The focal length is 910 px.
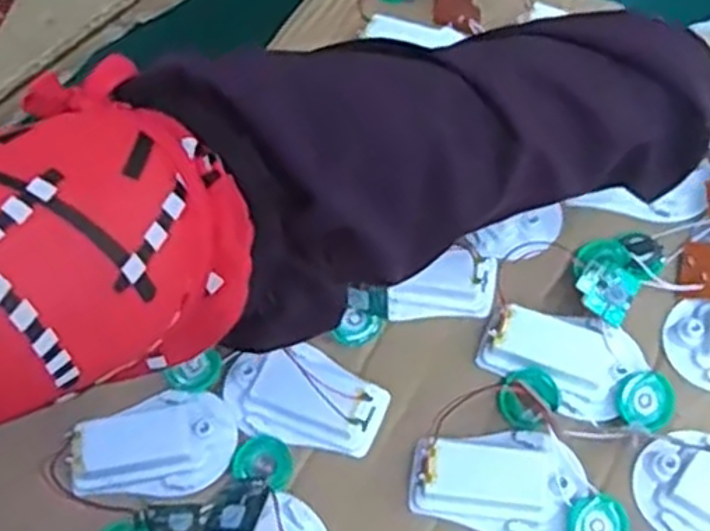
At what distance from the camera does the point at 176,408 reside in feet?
1.440

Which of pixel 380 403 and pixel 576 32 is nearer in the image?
pixel 576 32

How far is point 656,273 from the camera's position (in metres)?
0.464

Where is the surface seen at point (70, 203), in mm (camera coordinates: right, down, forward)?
(-79, -17, 260)

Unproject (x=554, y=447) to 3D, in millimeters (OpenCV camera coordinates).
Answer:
(92, 84, 413)

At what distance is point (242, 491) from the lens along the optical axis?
16.10 inches

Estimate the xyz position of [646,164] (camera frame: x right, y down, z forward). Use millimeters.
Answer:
(126, -44, 391)

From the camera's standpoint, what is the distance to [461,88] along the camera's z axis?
0.336 m

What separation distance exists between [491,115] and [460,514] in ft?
0.601

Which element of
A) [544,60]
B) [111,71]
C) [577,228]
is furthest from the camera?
[577,228]

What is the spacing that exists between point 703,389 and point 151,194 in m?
0.290

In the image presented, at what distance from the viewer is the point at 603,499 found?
0.405 meters

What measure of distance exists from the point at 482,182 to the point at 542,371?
0.436ft

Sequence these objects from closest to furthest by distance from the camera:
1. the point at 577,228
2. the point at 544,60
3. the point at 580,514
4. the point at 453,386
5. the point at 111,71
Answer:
the point at 111,71 → the point at 544,60 → the point at 580,514 → the point at 453,386 → the point at 577,228

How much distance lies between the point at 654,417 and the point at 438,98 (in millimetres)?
195

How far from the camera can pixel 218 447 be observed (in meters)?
0.435

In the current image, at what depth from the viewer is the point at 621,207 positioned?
1.601ft

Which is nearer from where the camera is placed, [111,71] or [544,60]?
[111,71]

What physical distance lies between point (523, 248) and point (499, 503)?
0.455 ft

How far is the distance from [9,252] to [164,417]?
207 millimetres

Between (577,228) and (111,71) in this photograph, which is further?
(577,228)

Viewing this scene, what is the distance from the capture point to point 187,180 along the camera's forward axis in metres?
0.283

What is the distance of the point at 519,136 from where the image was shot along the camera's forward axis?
0.337 metres
